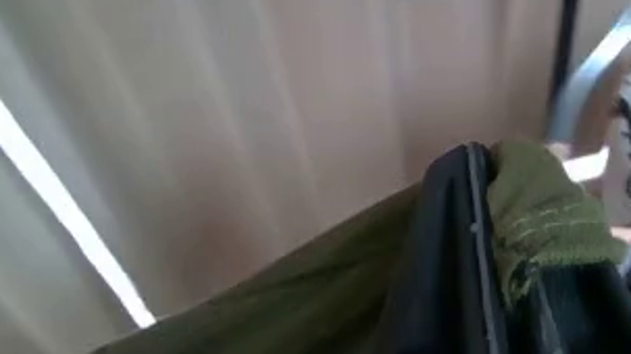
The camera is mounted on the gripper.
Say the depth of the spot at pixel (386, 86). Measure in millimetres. Somewhere near 892 mm.
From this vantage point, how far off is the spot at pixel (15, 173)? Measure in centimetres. Estimated at 70.7 cm.
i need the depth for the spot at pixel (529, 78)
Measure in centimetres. Its depth is about 103.9 cm.
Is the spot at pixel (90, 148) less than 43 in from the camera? yes
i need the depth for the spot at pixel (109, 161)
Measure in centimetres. Maybe 76.9 cm.
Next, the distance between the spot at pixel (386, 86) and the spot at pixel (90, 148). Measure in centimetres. About 35.9 cm, straight-line.
